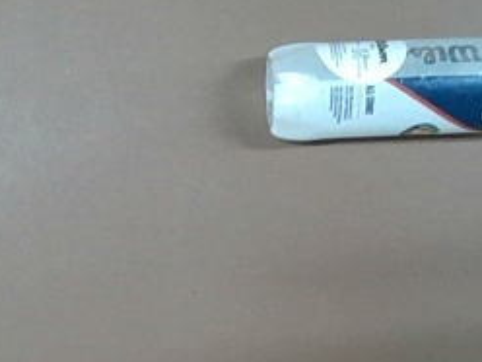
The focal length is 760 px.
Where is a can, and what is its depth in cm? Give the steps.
Pixel: (461, 84)
Edges: (407, 39), (411, 134)
Span in the image = √((411 - 407)² + (134 - 39)²) = 95 px
Physical span ≈ 7.2 cm
Depth = focal length · physical span / span in the image = 760 · 7.2 / 95 = 57.6 cm
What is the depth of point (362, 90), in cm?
56.9
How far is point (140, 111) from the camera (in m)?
0.64
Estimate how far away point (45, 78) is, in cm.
63.3
